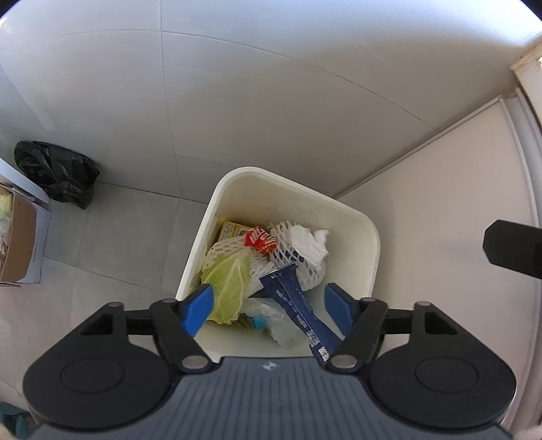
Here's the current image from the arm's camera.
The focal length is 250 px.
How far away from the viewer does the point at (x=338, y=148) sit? About 35 cm
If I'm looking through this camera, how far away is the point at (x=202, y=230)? About 26 cm
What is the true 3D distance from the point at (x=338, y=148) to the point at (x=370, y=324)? About 32 cm
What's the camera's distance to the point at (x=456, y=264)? About 21 cm
